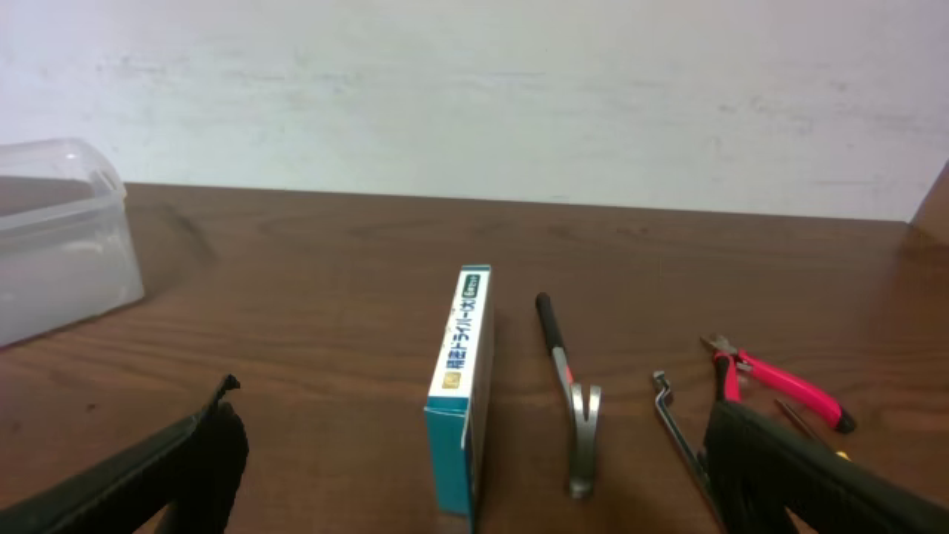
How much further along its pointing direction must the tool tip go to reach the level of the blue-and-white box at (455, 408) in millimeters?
roughly 101 millimetres
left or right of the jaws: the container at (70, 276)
left
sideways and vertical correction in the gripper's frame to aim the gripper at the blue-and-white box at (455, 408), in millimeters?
left by 7 millimetres and down by 80 millimetres
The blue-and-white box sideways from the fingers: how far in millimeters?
left by 7 millimetres
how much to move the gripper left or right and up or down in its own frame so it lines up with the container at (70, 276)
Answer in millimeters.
left by 301 millimetres and down by 85 millimetres
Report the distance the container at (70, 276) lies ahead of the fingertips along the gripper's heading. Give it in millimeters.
roughly 247 millimetres
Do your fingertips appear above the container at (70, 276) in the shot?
no
